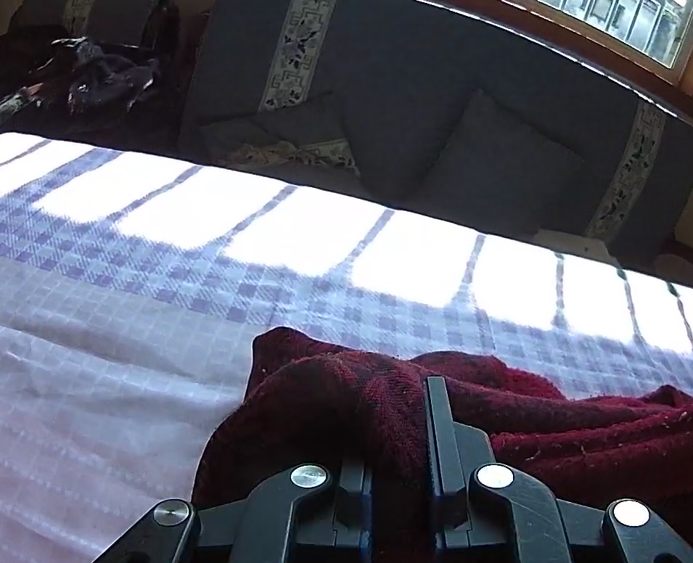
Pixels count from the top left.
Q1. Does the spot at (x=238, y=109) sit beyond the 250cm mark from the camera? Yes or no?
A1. no

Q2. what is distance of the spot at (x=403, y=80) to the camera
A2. 105.7cm

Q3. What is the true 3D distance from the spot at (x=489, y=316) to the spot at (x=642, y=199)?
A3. 113.6cm

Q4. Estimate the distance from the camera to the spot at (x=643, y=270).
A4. 122.2cm

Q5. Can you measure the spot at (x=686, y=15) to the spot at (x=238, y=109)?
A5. 164.9cm

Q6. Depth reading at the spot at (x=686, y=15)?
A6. 109.3cm

